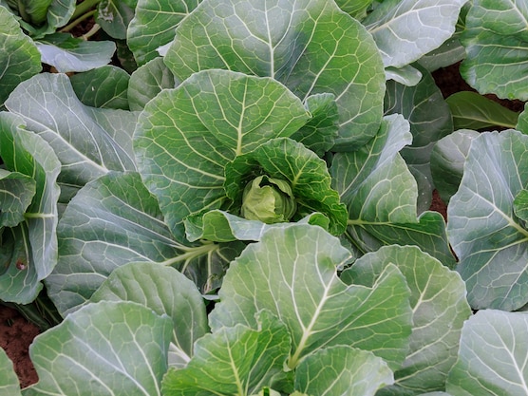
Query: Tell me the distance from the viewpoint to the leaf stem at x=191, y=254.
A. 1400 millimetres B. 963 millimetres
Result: A.
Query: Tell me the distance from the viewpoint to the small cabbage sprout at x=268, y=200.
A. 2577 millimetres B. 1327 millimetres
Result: B.
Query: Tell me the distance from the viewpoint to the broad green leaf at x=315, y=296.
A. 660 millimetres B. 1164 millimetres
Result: B.
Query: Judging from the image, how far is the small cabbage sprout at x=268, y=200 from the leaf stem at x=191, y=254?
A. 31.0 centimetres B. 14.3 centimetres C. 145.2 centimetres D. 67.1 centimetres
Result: B.
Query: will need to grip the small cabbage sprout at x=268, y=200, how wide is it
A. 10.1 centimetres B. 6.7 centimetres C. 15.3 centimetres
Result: B.
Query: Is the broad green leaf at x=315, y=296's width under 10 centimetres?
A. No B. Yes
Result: A.
